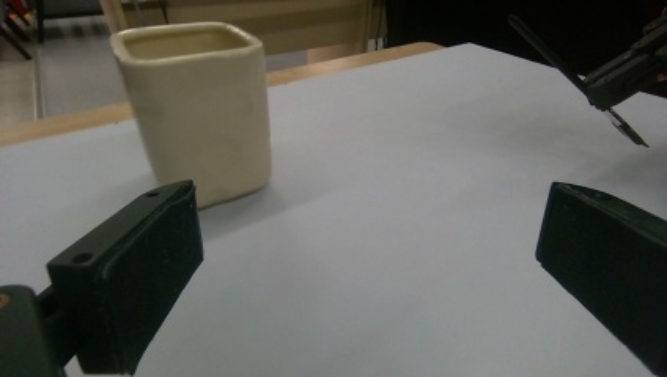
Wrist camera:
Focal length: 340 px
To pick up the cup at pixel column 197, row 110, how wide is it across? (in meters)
0.078 meters

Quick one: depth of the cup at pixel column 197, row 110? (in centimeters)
20.0 centimeters

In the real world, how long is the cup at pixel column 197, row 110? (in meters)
0.131 meters

